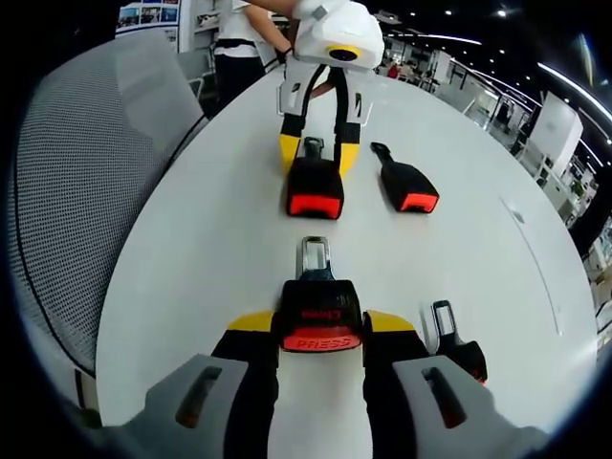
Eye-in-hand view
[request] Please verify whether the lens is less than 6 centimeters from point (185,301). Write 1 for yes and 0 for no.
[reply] 0
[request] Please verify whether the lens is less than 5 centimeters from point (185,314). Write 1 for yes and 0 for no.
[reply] 0
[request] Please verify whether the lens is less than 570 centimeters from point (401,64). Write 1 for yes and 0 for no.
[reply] 1
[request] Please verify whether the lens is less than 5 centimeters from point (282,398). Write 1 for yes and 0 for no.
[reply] 0
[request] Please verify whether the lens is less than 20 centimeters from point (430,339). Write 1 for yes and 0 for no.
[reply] 1
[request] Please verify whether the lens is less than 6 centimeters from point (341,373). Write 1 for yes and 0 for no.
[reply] 0
